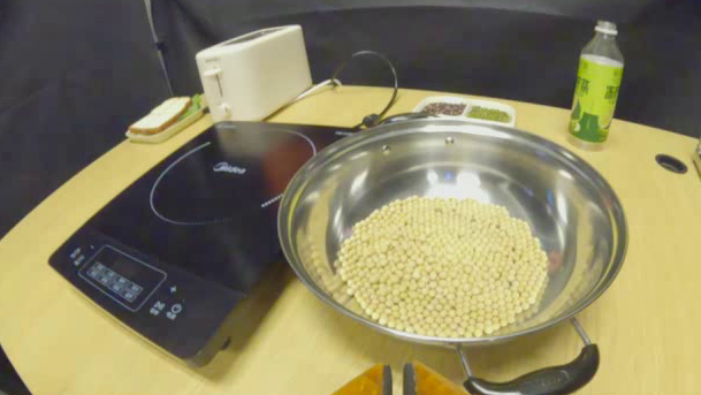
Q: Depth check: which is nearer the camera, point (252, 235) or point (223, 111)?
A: The closer one is point (252, 235).
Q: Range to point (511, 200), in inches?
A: That's 13.7in.
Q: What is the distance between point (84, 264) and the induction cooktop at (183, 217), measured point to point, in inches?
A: They're about 4.6in apart.
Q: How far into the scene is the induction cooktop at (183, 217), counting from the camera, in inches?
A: 12.9in.
